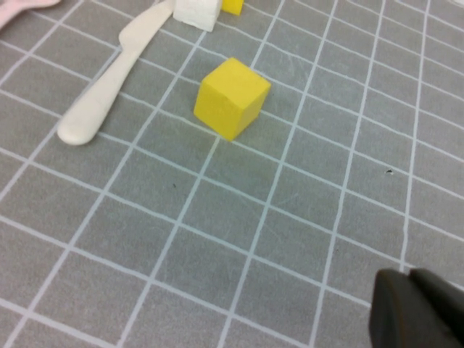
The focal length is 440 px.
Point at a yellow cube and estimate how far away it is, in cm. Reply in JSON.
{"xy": [233, 93], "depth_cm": 29.0}
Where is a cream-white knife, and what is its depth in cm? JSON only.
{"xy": [81, 122], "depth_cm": 27.9}
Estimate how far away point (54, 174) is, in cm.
26.7
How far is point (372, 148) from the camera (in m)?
0.34
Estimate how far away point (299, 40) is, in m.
0.40
